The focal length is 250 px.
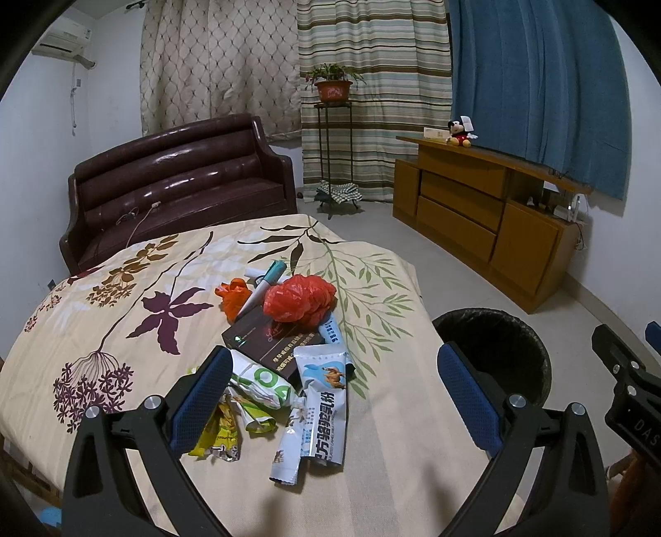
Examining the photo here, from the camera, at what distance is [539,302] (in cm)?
102.8

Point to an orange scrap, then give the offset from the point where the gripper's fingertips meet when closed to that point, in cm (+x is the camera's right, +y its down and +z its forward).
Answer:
(232, 294), offset (-11.0, -1.7, 12.8)

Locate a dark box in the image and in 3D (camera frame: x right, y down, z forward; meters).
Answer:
(269,343), at (-0.059, 0.059, 0.220)

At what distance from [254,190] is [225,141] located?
2.276 feet

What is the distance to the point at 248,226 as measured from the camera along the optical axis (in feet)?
1.77

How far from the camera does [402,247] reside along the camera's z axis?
1625 mm

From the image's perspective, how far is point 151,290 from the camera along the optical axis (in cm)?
32.4

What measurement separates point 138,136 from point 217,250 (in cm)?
238.7

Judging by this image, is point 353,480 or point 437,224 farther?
point 437,224

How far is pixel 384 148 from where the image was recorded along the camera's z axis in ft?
6.62

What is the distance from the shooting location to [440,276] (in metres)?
1.34

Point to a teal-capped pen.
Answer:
[265,285]

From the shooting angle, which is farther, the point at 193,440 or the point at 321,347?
the point at 321,347

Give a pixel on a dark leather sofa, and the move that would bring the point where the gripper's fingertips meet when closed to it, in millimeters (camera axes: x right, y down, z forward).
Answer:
[178, 186], offset (-1262, -774, 1540)

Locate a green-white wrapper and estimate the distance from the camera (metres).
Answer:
[260,382], 0.178 metres

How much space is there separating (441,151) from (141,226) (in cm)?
195.8

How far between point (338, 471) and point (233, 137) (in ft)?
7.98

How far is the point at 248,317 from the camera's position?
24.8cm

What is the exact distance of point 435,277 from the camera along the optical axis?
1.34 m

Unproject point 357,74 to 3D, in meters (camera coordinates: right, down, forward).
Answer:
(0.190, -1.716, 1.621)

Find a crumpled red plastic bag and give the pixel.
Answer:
(300,298)

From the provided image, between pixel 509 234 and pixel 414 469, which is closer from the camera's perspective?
pixel 414 469

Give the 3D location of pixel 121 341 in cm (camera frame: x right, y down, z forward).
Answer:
(-27.4, 8.1, 23.2)
